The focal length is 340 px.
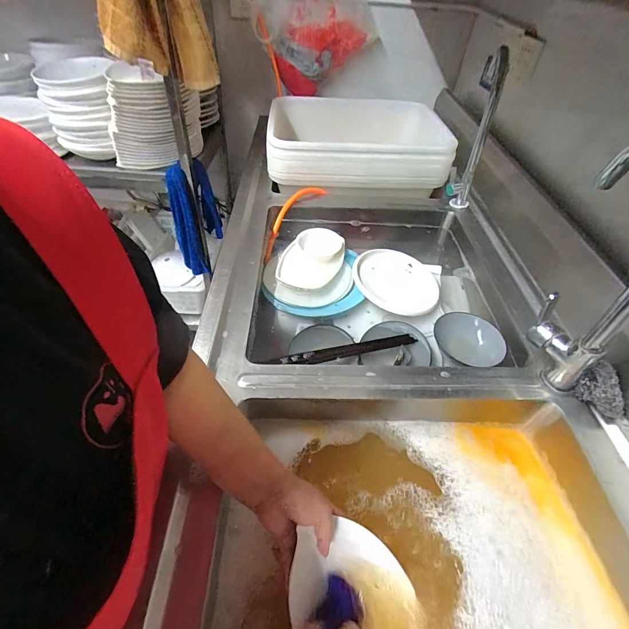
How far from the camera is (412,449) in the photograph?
566mm

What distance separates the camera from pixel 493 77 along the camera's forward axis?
0.89m

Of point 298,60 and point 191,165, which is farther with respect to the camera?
point 298,60

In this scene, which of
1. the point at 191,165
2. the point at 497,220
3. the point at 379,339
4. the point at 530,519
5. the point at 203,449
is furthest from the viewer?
the point at 191,165

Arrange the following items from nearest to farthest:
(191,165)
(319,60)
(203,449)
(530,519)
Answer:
(203,449) < (530,519) < (191,165) < (319,60)

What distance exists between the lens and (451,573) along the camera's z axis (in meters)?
0.46

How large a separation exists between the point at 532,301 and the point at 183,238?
1015 millimetres

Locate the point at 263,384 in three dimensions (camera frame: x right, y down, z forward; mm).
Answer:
(-81, 110, 539)

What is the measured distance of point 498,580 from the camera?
0.44 m

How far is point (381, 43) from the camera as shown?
119.8 cm

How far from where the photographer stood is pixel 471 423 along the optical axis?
0.60 meters

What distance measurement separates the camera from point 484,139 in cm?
84.4

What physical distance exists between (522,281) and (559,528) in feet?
1.47

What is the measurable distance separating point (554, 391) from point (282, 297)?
529mm

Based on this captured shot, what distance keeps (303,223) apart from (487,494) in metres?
0.73

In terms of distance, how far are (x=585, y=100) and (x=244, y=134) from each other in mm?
1151

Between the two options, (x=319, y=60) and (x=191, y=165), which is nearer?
(x=191, y=165)

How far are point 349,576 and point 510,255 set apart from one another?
0.70 meters

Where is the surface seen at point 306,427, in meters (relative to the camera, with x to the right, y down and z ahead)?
(-0.013, 0.192, 0.579)

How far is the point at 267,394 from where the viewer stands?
1.730ft

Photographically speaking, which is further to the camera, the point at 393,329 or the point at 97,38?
the point at 97,38

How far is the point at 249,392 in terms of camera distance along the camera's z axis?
20.78 inches

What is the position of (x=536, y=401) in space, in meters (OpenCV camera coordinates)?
(0.353, 0.139, 0.541)
